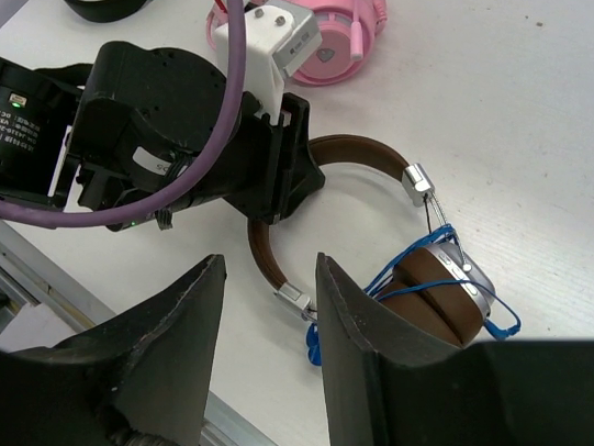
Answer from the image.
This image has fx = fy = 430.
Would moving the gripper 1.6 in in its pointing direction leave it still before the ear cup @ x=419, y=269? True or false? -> true
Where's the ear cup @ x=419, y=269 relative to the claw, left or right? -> right
